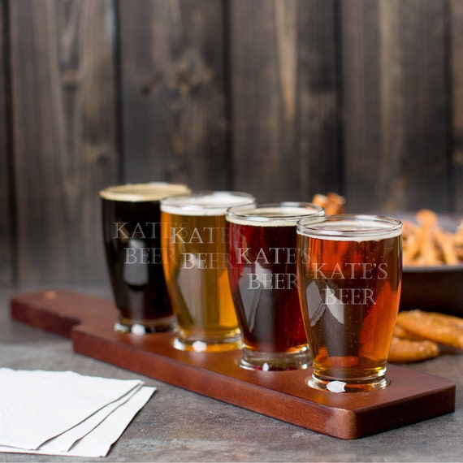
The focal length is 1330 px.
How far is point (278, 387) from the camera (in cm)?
81.6
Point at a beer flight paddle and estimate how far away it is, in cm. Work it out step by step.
Pixel: (231, 378)
Opposite edges: (10, 313), (452, 410)
Size in the image = √((452 - 10)² + (410 - 313)²) = 453 px
Actual size ≈ 28.8 cm
Distance from the camera = focal length × actual size / size in the image = 1330 × 28.8 / 453 = 84.6 cm
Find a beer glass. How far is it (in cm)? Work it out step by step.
Pixel: (349, 297)
Opposite edges: (348, 214), (349, 391)
Size in the image = √((349 - 348)² + (391 - 214)²) = 177 px
Actual size ≈ 10.6 cm
Distance from the camera = focal length × actual size / size in the image = 1330 × 10.6 / 177 = 79.6 cm
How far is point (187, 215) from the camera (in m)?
0.89
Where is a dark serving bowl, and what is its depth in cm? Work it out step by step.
Pixel: (434, 280)
Opposite edges: (430, 311), (443, 214)
Size in the image = √((443 - 430)² + (311 - 214)²) = 98 px
Actual size ≈ 7.1 cm
Distance from the camera = focal length × actual size / size in the image = 1330 × 7.1 / 98 = 96.4 cm
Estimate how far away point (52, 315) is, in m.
1.07
